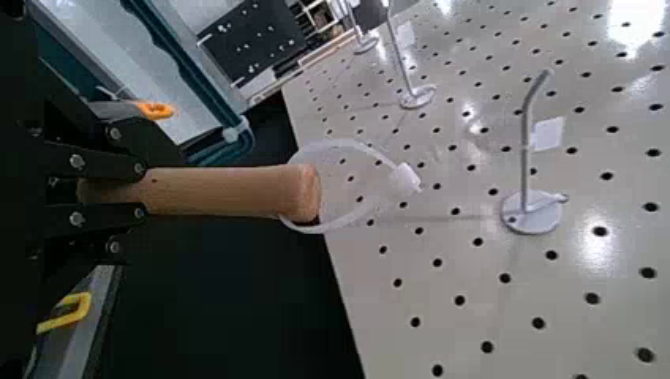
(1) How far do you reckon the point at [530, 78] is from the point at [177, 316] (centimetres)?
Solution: 38.8 cm
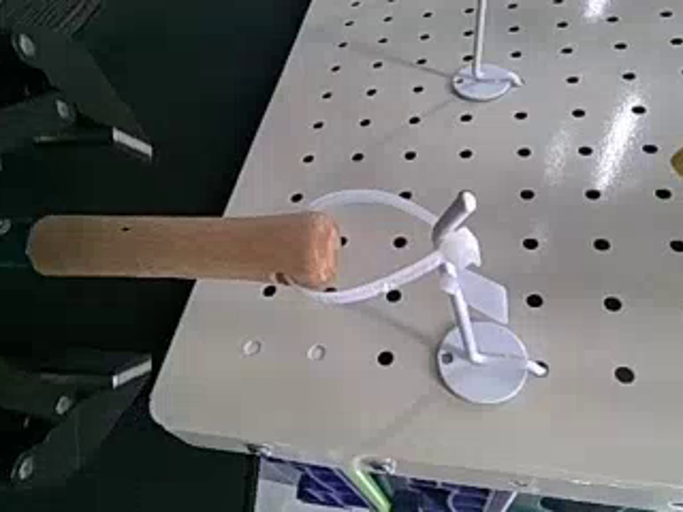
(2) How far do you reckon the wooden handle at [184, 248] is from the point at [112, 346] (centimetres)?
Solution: 15.1 cm
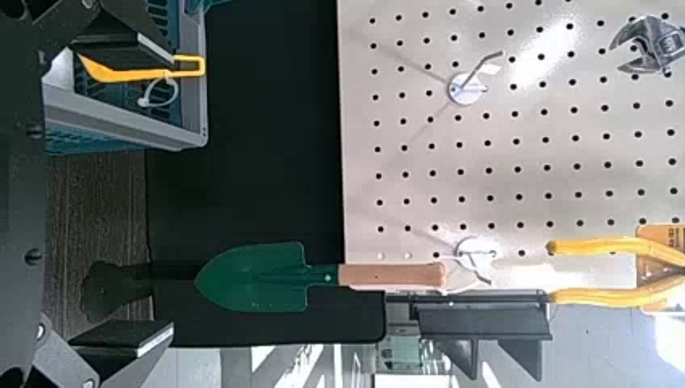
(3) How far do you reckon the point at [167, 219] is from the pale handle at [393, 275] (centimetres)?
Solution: 30.6 cm
